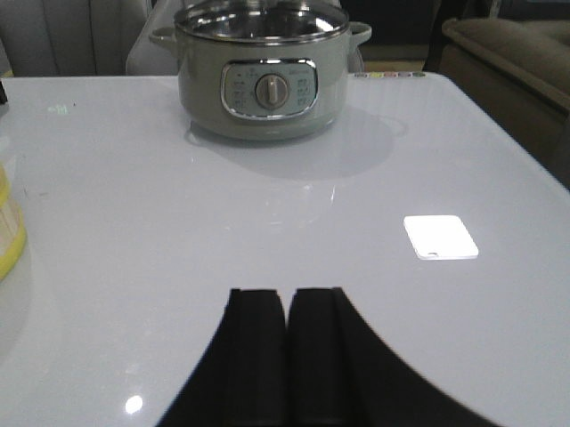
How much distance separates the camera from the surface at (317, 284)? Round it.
39 centimeters
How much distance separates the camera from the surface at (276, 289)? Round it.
38 centimeters
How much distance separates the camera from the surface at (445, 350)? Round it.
33 centimeters
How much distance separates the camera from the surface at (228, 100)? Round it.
54 centimeters
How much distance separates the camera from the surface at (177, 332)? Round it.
35 centimeters
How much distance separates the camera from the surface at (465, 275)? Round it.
40 centimeters
